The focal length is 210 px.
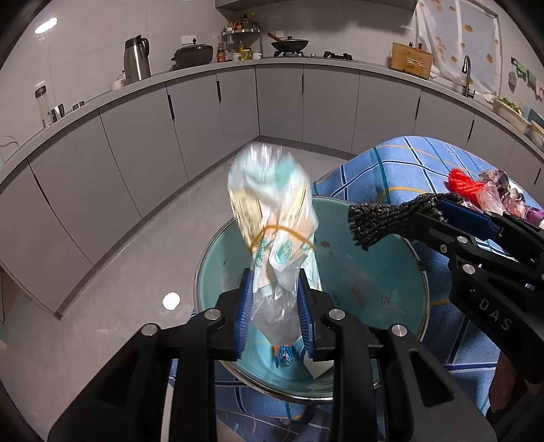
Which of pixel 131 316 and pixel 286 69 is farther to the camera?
pixel 286 69

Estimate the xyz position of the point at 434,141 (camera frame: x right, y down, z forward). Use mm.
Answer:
(420, -213, 393)

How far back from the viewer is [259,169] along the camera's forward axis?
0.466 feet

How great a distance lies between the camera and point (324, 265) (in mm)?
310

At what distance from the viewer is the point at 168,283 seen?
2.751 feet

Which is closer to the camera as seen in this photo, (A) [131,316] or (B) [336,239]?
(B) [336,239]

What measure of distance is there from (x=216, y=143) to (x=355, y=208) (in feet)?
4.478

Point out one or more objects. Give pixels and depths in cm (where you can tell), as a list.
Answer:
- rubber band (277, 227)
- teal metal basin (367, 272): 24.9 cm

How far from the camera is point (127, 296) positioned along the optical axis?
0.772 metres

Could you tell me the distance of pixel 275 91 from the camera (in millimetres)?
1413

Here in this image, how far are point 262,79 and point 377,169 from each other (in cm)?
153.3

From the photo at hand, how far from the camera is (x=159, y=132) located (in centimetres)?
92.0

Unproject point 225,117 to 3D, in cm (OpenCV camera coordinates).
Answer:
(-32.7, -74.3, 131.7)

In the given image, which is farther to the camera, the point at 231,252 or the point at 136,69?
the point at 136,69

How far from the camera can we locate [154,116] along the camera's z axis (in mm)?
842

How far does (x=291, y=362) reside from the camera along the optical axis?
0.907ft

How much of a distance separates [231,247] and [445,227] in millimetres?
205

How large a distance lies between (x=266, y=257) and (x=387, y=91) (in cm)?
146.2
